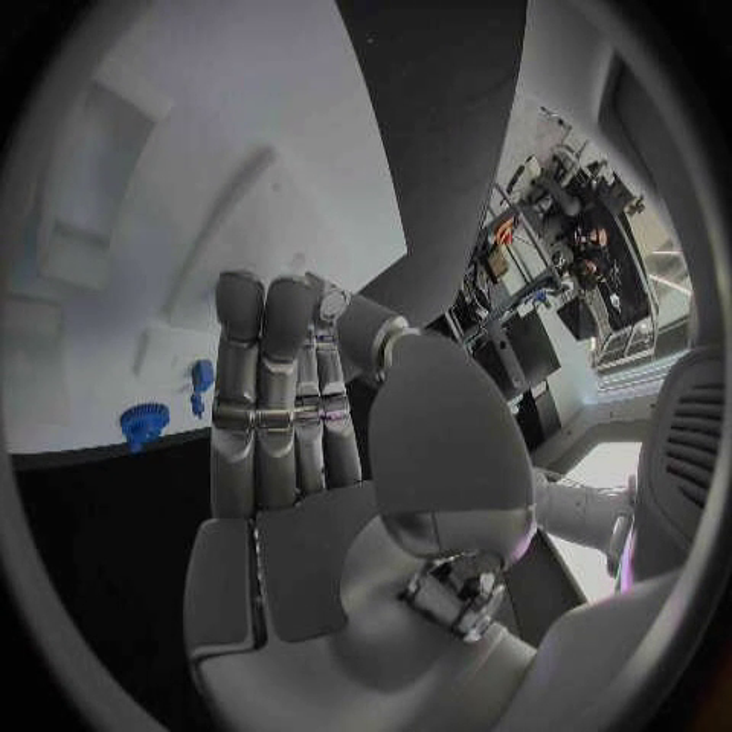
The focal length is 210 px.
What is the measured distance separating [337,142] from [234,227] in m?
0.063

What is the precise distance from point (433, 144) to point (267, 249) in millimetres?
128

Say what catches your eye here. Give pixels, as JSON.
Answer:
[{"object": "gear", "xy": [142, 423]}]

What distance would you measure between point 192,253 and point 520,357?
50.52 inches

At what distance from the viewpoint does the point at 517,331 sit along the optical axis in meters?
0.942

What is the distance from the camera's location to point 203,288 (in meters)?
0.101

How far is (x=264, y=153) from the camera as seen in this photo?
67 mm

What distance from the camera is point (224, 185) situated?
6.8 centimetres

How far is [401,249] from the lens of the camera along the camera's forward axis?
0.195 meters

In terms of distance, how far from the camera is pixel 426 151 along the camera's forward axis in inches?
4.35

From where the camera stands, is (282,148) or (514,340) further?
(514,340)

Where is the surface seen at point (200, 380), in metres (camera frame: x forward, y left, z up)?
(0.144, 0.136, -0.010)

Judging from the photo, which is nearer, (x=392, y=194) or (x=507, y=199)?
(x=392, y=194)

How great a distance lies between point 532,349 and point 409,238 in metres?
1.110

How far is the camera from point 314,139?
0.073 m

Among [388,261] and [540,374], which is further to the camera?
[540,374]

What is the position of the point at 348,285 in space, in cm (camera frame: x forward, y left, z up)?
(20.2, 1.1, 6.5)

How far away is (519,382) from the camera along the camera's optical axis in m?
0.929
